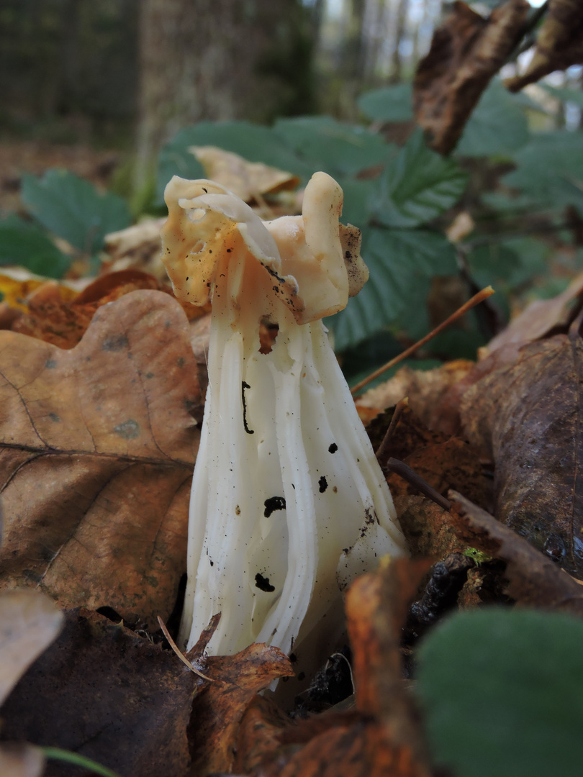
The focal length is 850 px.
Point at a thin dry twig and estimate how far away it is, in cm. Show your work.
Position in the image: (427, 337)
Edges: (350, 391), (492, 289)
Span in pixels = √((492 - 350)² + (391 - 289)²) = 175 px
True span ≈ 3.7 cm
Distance = focal length × true span / span in pixels = 850 × 3.7 / 175 = 18.0 cm
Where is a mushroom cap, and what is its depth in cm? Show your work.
Position in the image: (273, 244)
Edges: (163, 226), (365, 265)
Span in pixels = √((365 - 163)² + (265 - 226)²) = 206 px
True span ≈ 3.6 cm
Distance = focal length × true span / span in pixels = 850 × 3.6 / 206 = 14.9 cm
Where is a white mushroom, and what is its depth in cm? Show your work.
Position in the image: (275, 421)
Edges: (240, 200), (287, 650)
Span in pixels = √((287 - 240)² + (650 - 200)²) = 452 px
True span ≈ 8.2 cm
Distance = focal length × true span / span in pixels = 850 × 8.2 / 452 = 15.4 cm
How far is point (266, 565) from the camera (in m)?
0.16
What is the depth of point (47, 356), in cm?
17.8
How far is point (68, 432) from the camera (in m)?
0.17
